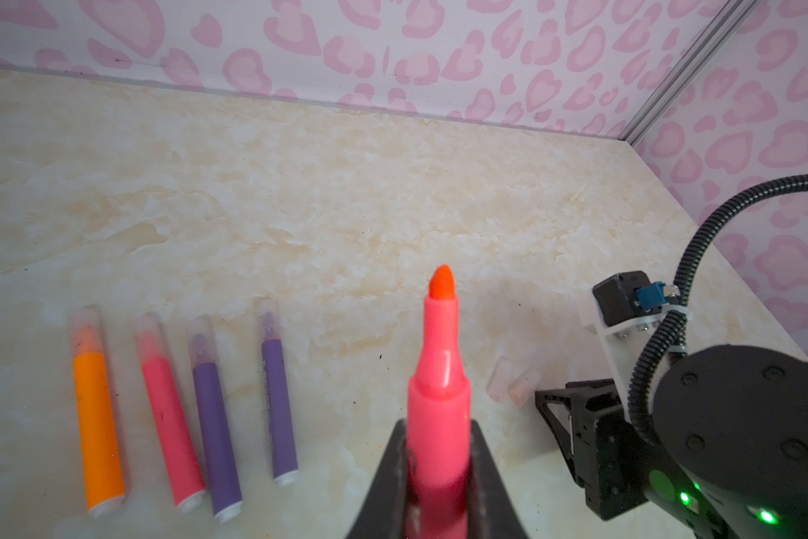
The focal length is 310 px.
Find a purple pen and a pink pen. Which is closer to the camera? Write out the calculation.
Purple pen: pixel (283, 449), depth ≈ 22.1 cm
Pink pen: pixel (438, 414), depth ≈ 6.7 cm
Comparison: 6.7 < 22.1
Answer: pink pen
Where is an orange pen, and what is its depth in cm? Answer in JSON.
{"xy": [103, 477], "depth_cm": 18.8}
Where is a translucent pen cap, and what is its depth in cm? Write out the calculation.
Pixel: (200, 332)
Opposite edges: (196, 317), (204, 362)
Apparent span = √((204 − 196)² + (362 − 317)²) = 46 px
True span ≈ 3.8 cm
Distance = focal length × true span / apparent span = 310 × 3.8 / 46 = 25.6 cm
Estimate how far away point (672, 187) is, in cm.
69.0
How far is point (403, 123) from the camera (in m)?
0.499
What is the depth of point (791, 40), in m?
0.513
